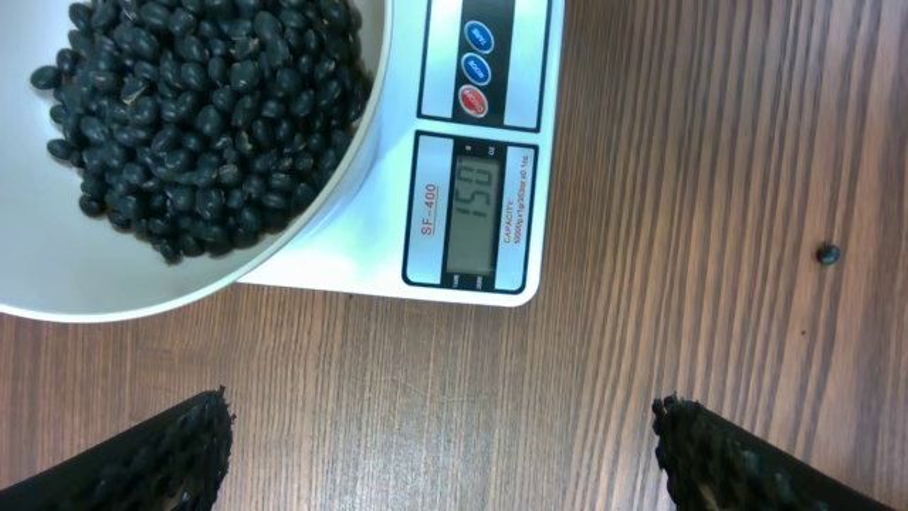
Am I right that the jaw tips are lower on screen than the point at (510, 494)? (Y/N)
N
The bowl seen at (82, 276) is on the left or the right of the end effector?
left
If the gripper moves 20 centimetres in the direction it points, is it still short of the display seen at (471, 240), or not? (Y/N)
N
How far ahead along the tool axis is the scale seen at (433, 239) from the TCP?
about 11.5 centimetres
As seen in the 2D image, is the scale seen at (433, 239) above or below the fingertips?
above
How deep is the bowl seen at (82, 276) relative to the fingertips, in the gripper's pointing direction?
about 6.0 centimetres
